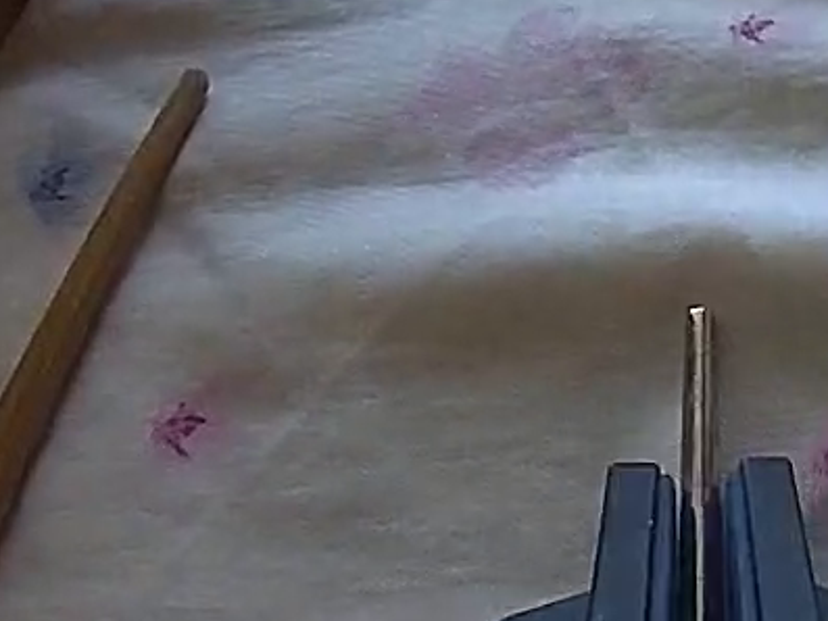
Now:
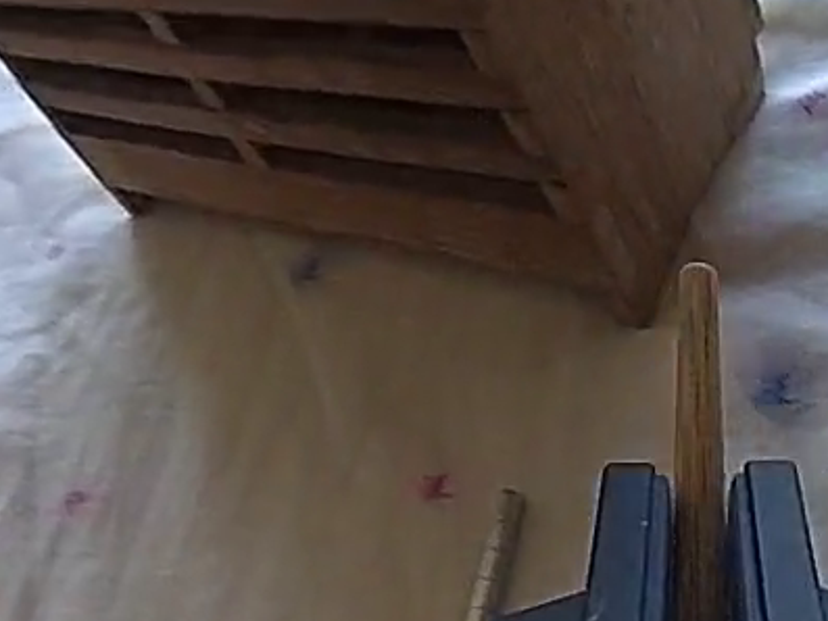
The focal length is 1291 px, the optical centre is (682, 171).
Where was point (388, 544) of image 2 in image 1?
out of view
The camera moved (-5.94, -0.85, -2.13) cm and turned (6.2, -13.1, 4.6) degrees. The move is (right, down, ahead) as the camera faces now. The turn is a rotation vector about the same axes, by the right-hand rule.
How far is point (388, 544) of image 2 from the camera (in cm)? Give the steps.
Match in image 1: out of view, so can't triangulate
Estimated depth ≈ 19.2 cm
